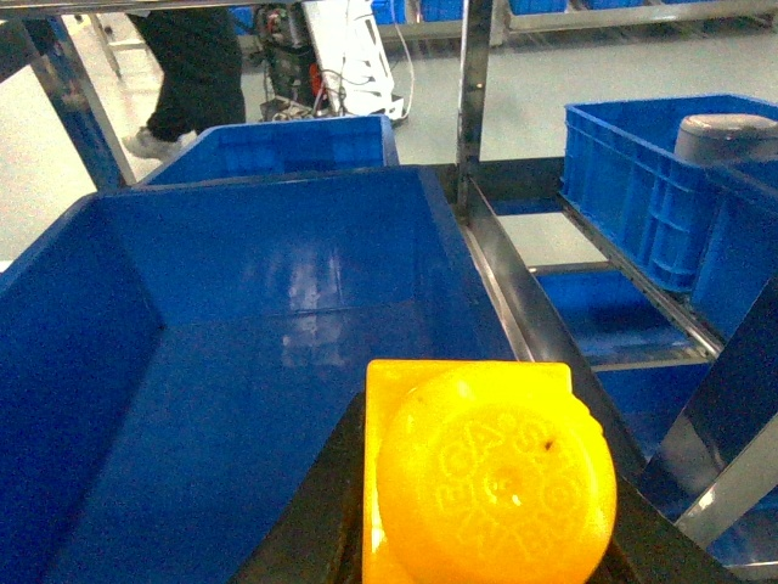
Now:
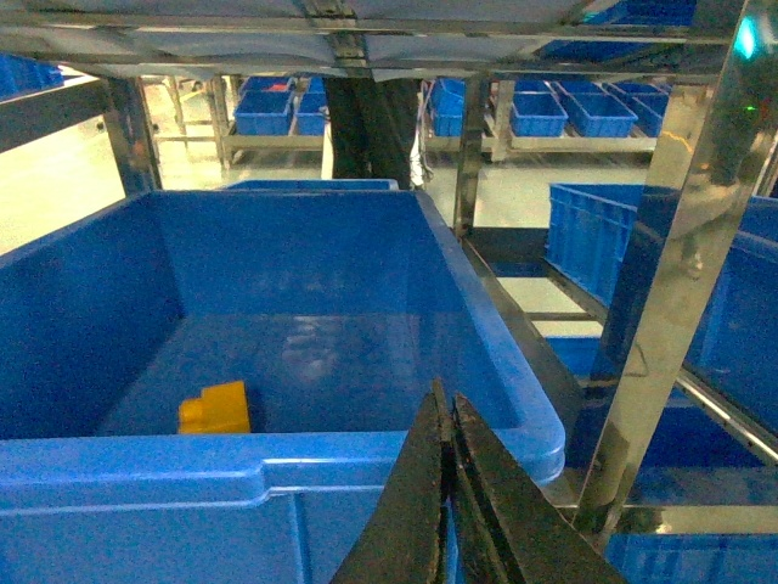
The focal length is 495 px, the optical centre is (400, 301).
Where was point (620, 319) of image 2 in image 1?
[705, 422]
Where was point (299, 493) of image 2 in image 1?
out of view
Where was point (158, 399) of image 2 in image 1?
[148, 453]
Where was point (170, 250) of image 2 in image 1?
[136, 257]
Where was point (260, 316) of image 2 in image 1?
[251, 319]
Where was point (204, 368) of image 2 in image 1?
[195, 401]
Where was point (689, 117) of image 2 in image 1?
out of view
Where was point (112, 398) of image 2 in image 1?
[95, 461]
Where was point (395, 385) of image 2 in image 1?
hidden
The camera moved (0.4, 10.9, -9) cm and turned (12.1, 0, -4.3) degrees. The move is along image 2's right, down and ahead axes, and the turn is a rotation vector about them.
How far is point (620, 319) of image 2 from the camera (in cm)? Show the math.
Same point in image 1: (705, 422)
Lens distortion: small
With the camera's turn undone = (705, 422) rotated by (-12.1, 0, 4.3) degrees = (716, 566)
Disparity in y = 566 - 319 = 247 px
Pixels from centre = 566 - 301 = 265 px
Depth = (focal length * move down - pixels from centre * move ahead) / disparity = (495 * 10.9 - 265 * (-9)) / 247 = (5395.5 - (-2385)) / 247 = 7780.5 / 247 = 31.5 cm
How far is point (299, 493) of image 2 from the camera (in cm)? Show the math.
Same point in image 1: out of view, so can't triangulate
Depth: about 18.0 cm
